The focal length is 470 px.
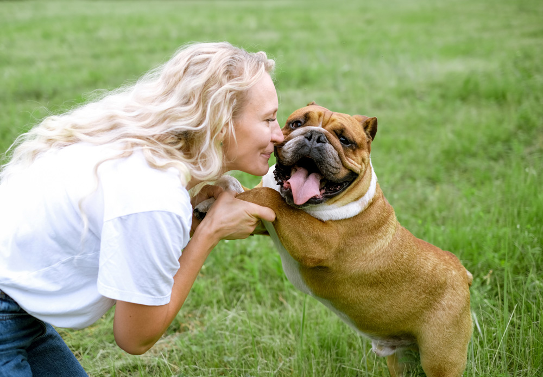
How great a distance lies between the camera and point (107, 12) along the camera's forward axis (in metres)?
17.2

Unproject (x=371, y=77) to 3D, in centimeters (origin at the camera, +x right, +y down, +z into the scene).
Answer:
(208, -230, 977)

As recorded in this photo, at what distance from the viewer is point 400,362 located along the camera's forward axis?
336 centimetres

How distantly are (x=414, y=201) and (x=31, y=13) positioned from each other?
56.3 feet

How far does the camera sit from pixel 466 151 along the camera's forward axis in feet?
21.3

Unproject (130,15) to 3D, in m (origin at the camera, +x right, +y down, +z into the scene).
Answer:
(-4.88, -6.00, 16.31)

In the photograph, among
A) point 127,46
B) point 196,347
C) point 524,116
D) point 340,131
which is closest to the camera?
point 340,131

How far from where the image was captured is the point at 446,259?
3270mm

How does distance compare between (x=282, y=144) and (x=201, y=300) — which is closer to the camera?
(x=282, y=144)

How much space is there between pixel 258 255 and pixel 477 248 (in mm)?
2023

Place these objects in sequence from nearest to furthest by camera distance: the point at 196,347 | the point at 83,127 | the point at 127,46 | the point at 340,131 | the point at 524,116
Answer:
1. the point at 83,127
2. the point at 340,131
3. the point at 196,347
4. the point at 524,116
5. the point at 127,46

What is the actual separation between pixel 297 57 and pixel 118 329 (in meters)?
9.55

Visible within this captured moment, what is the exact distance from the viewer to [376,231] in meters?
3.13

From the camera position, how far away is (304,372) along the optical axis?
3.36 metres

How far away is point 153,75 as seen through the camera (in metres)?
3.02

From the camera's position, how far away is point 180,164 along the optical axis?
2299mm

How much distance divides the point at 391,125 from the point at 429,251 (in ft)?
15.2

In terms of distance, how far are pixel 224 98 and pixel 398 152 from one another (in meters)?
4.63

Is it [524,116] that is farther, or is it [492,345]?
[524,116]

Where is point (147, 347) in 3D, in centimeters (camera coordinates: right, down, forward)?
(-62, 80, 235)

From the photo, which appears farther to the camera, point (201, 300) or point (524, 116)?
point (524, 116)

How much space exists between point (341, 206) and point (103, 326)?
2302 millimetres

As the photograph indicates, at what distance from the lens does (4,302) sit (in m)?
2.25
